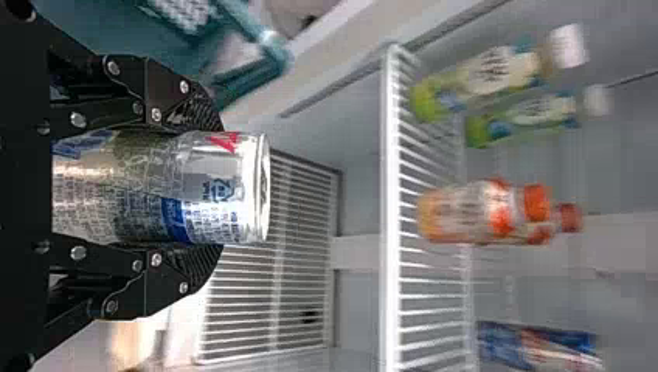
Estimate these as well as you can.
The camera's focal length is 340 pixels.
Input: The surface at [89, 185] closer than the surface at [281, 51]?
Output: Yes
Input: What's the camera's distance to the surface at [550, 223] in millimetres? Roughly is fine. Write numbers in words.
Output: Four hundred ten millimetres
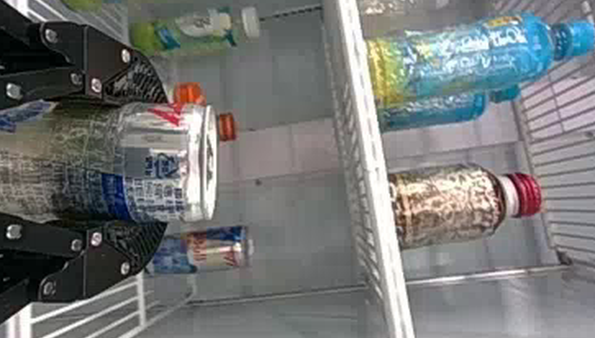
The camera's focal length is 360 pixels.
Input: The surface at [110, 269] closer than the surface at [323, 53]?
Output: Yes
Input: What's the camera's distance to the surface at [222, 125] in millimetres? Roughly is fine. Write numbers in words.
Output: Four hundred fifty-seven millimetres
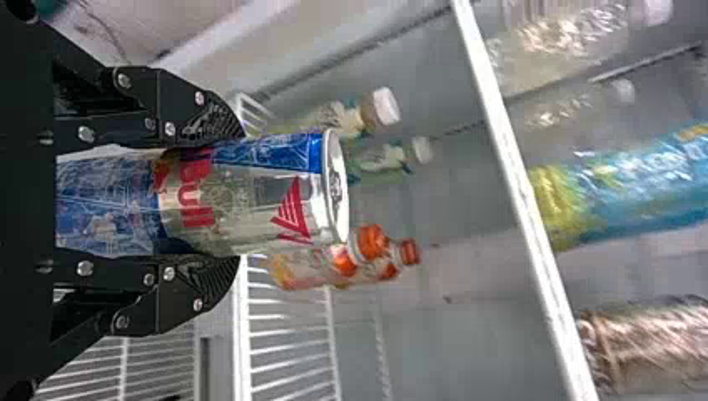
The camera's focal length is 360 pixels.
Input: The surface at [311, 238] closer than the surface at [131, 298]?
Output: No
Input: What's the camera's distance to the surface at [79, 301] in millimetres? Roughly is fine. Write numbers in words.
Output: One hundred thirteen millimetres
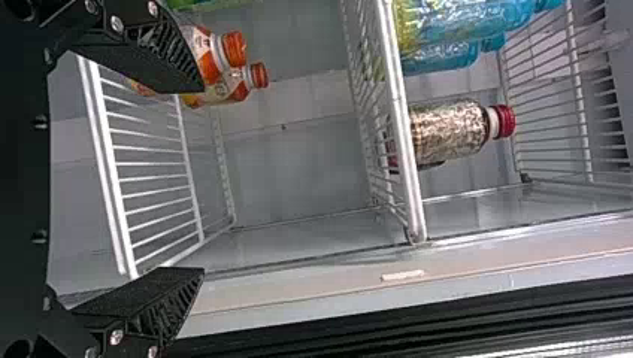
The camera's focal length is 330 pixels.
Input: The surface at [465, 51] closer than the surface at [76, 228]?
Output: Yes
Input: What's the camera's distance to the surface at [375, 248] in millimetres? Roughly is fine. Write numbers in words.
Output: Three hundred forty-one millimetres
